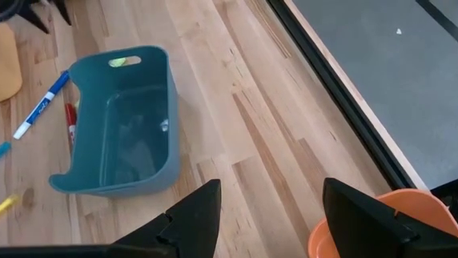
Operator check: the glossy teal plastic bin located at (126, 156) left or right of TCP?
left
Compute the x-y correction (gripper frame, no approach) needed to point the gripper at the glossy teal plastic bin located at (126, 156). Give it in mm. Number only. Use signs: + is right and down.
[-199, 97]
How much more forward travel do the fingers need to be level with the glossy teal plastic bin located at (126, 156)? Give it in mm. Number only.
260
